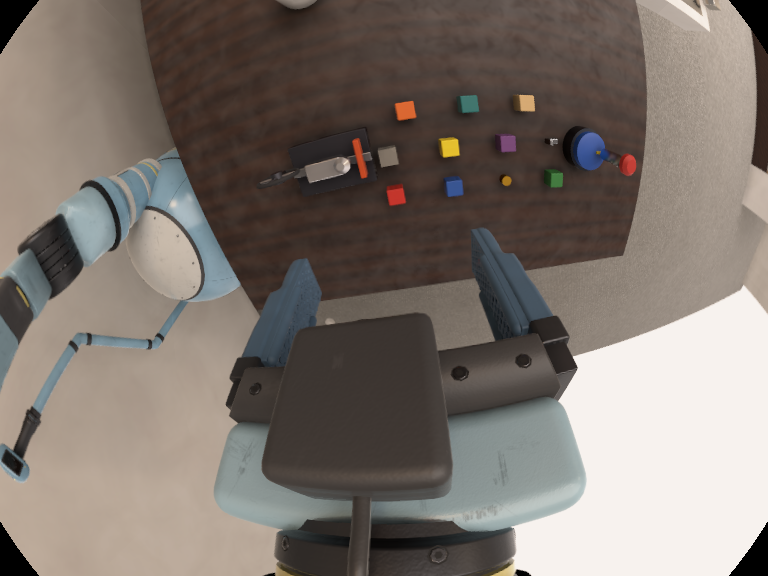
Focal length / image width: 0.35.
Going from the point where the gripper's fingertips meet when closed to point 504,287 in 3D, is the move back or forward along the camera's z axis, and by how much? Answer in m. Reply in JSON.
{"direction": "back", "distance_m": 0.056}

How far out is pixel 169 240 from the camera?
51.5 cm

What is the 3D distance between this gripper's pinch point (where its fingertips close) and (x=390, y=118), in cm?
33.6

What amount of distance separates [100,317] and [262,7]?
1048mm

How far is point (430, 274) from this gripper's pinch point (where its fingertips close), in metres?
0.421

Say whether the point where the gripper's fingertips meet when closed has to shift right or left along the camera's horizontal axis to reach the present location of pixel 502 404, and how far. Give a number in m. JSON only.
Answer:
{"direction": "right", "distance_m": 0.025}

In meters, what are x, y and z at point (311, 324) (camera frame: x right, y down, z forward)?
(-0.039, 0.020, 0.143)

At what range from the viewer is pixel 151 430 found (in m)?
0.689

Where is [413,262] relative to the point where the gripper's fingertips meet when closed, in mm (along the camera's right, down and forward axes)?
(56, -37, 392)

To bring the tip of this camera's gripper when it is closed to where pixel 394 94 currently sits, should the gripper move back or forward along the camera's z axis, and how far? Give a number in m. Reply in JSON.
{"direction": "forward", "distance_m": 0.192}

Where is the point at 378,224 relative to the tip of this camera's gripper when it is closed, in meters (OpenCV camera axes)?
(-0.014, -0.104, 0.340)

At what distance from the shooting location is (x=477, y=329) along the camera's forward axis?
1770mm

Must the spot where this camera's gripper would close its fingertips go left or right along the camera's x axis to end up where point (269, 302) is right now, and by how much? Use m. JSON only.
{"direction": "left", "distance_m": 0.061}

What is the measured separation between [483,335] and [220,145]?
6.043 feet

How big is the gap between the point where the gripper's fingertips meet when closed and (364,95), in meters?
0.348

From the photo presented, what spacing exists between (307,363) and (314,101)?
0.448 m

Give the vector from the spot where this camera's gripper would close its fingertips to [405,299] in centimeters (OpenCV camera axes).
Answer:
(12.4, 8.3, 144.6)

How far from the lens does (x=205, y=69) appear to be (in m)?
0.290

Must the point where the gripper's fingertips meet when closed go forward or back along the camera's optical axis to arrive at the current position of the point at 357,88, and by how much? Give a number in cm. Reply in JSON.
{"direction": "forward", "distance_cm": 18.6}

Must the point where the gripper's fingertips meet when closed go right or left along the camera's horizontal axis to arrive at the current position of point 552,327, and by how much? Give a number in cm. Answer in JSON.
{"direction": "right", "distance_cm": 5.3}
